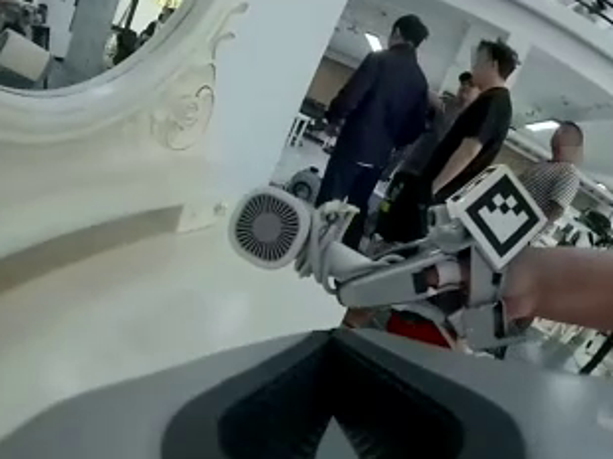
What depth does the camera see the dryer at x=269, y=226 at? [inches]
about 10.6 inches
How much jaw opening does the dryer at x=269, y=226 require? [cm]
about 7.0 centimeters
